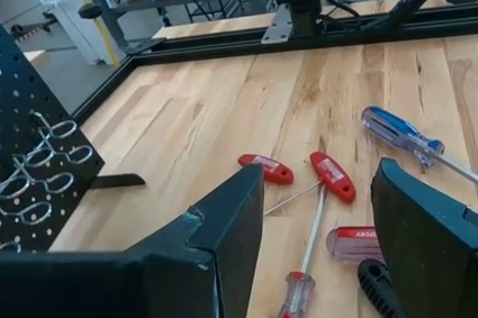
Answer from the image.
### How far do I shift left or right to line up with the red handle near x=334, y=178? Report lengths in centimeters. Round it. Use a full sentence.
The left-right offset of the red handle near x=334, y=178 with respect to the end effector is 4 centimeters to the right.

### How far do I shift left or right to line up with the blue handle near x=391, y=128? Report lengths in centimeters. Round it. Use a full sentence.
The left-right offset of the blue handle near x=391, y=128 with respect to the end effector is 11 centimeters to the right.

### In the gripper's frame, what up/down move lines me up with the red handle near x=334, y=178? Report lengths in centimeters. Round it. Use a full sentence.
The gripper's vertical error to the red handle near x=334, y=178, expressed in its own frame, is 13 centimeters down.

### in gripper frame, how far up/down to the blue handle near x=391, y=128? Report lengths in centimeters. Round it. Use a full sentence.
The up/down move of the end effector in its own frame that lines it up with the blue handle near x=391, y=128 is 9 centimeters down.

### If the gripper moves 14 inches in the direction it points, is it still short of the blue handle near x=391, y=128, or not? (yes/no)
No

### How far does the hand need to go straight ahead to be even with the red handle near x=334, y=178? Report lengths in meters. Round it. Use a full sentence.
The gripper's remaining advance to be level with the red handle near x=334, y=178 is 0.24 meters.

